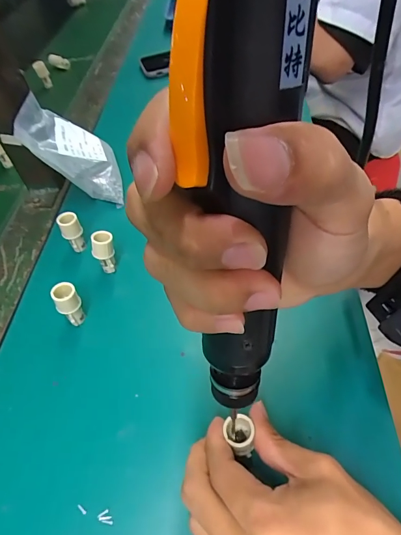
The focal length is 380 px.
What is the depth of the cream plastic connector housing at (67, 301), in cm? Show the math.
Opposite edges: (58, 283), (79, 326)
True size ≈ 4.0 cm
Size in pixels = √((79 − 58)² + (326 − 283)²) = 48 px
Distance from the camera = focal length × true size / size in pixels = 380 × 4.0 / 48 = 31.7 cm
